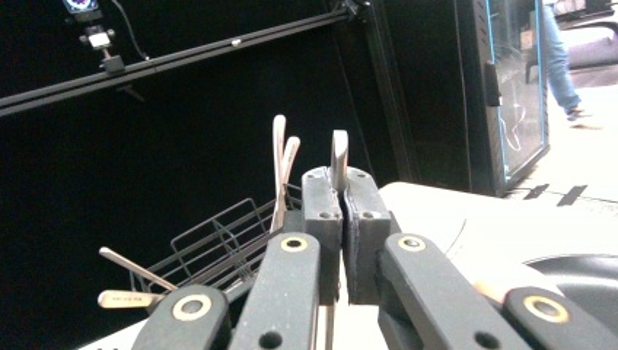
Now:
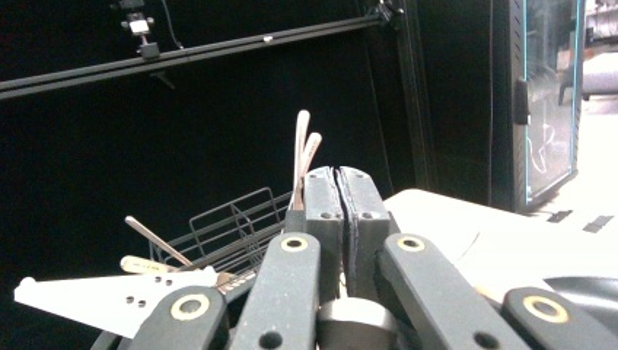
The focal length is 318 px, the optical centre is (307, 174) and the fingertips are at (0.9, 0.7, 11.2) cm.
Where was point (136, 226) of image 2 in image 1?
[112, 257]
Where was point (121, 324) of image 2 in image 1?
out of view
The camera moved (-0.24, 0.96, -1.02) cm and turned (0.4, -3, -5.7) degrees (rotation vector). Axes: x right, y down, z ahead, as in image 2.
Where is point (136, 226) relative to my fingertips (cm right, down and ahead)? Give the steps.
Same point in image 1: (112, 257)
Lens distortion: small
Without the rotation = (112, 257) rotated by (-0.4, 3, 5.7) degrees = (127, 238)
Shift in y = 238 - 226 = 12 px
Pixels from centre = 238 - 174 = 64 px
Depth = (focal length * move down - pixels from centre * move ahead) / shift = (318 * 0.96 - 64 * (-1.02)) / 12 = (305.28 - (-65.28)) / 12 = 370.56 / 12 = 30.9 cm
Right of the camera ~ -16.9 cm
Down from the camera ~ 5.1 cm
Offset = (right, down, depth) - fingertips = (-16.9, 5.1, 30.9) - (0.9, 0.7, 11.2) = (-17.8, 4.4, 19.7) cm
Between the fingers? no
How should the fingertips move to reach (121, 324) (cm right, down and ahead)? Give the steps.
Same point in image 1: out of view, so can't triangulate
Depth by eye ~ 14.9 cm
Right of the camera = (x - centre x) * depth / focal length = (121 - 307) * 14.9 / 318 = -8.7 cm
Down from the camera = (y - centre y) * depth / focal length = (324 - 174) * 14.9 / 318 = 7.0 cm
Offset = (right, down, depth) - fingertips = (-8.7, 7.0, 14.9) - (0.9, 0.7, 11.2) = (-9.6, 6.3, 3.7) cm
Between the fingers? no
